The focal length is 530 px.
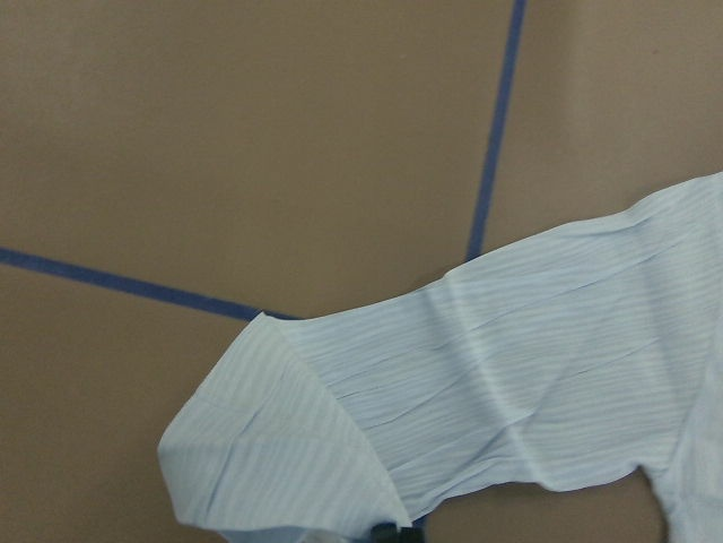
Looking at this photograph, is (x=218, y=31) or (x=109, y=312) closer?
(x=109, y=312)

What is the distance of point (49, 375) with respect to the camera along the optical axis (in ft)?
0.993

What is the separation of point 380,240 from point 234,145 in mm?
117

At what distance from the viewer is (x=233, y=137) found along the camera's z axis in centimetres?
35.4

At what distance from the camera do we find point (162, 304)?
320 mm

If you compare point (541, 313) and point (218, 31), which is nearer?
point (541, 313)

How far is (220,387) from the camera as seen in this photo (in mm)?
262

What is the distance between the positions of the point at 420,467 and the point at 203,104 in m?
0.274

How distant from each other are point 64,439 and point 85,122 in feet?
0.660

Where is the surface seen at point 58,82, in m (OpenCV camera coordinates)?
(-0.206, -0.130, 0.354)

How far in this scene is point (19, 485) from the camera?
0.937ft

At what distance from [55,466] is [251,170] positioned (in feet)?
0.684

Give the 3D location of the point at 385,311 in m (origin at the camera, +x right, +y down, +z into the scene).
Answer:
(0.015, 0.023, 0.328)

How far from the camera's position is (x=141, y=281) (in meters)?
0.322

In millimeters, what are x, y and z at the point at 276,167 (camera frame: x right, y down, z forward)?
(-57, -71, 351)

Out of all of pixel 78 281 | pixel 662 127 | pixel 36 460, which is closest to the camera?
pixel 36 460

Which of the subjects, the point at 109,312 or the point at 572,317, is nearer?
the point at 109,312

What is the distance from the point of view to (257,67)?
14.57 inches

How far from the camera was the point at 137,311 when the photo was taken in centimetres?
31.7

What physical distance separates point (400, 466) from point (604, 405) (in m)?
0.133

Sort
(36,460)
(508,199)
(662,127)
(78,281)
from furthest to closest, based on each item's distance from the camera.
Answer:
(662,127) → (508,199) → (78,281) → (36,460)

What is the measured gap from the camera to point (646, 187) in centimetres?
37.1

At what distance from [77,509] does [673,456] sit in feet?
1.139
